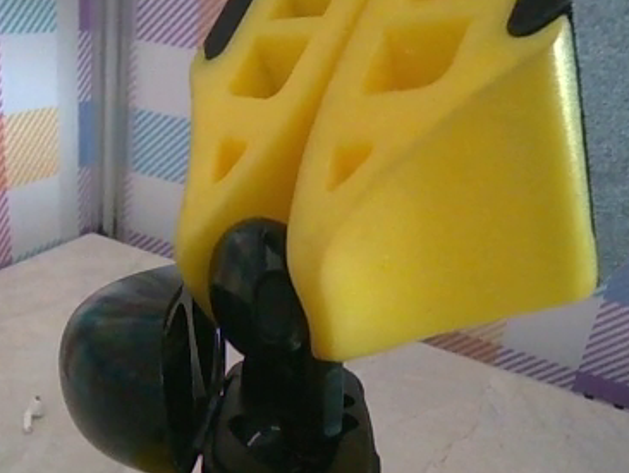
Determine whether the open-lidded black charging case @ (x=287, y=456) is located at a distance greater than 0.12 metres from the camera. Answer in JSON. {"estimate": false}
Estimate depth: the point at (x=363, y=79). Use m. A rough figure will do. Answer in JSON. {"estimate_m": 0.07}
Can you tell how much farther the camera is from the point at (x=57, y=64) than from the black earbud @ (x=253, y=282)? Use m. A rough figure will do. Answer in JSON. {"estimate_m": 0.75}
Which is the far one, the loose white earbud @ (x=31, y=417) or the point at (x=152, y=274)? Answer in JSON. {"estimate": "loose white earbud @ (x=31, y=417)"}
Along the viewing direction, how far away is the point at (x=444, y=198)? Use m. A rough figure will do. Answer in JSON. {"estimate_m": 0.07}
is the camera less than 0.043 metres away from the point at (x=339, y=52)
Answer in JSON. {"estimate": false}
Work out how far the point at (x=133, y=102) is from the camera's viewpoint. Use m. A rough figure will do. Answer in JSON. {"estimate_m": 0.90}
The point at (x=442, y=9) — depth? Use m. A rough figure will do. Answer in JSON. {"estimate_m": 0.07}
